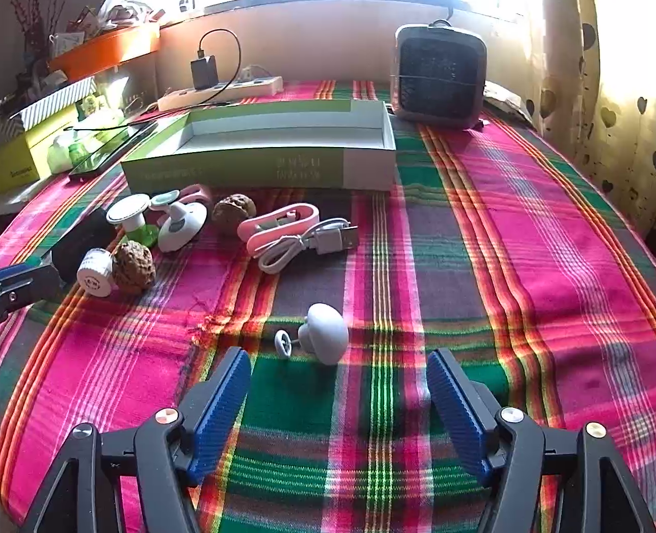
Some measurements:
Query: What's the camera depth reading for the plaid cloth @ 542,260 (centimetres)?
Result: 17.6 cm.
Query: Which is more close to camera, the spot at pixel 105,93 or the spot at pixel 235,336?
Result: The spot at pixel 235,336.
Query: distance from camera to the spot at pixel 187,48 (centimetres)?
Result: 56.5 cm.
